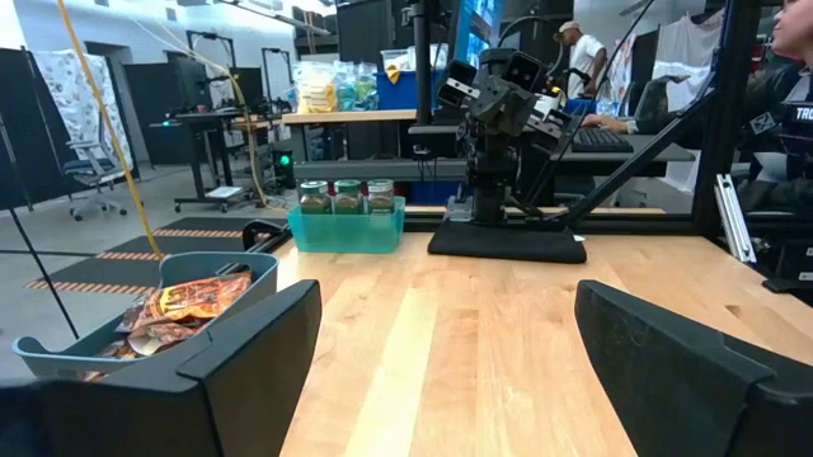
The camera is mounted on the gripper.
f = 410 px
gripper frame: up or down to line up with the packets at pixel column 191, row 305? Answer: The gripper should go down.
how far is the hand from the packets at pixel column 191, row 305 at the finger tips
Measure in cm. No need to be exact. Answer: Distance is 38 centimetres.
